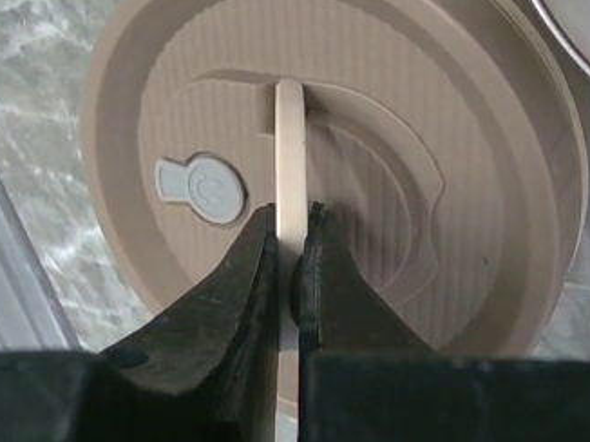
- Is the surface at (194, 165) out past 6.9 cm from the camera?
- Yes
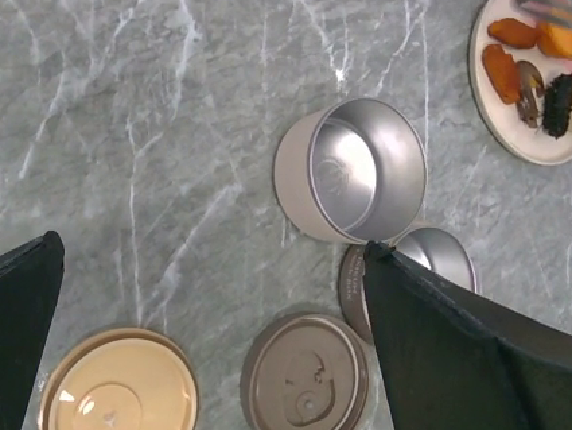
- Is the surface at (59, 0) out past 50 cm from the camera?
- No
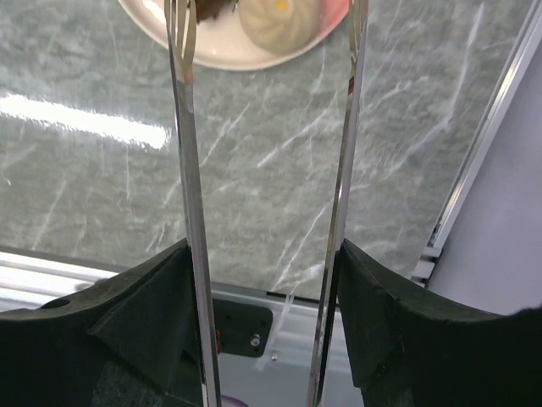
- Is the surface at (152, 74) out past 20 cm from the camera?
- Yes
